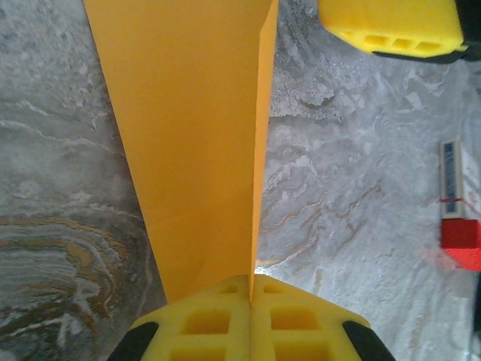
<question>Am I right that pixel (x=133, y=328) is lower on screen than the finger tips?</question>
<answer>yes</answer>
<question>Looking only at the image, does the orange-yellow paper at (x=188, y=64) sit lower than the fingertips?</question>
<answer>no</answer>
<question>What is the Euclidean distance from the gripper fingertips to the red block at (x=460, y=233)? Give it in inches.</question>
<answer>10.6</answer>
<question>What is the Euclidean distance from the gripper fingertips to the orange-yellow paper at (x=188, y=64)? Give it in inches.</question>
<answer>3.8</answer>
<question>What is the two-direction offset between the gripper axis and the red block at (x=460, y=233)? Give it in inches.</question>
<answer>right by 7.8, then down by 3.5</answer>
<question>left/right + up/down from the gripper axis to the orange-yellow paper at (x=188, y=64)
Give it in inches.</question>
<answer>left by 1.0, then up by 2.5</answer>
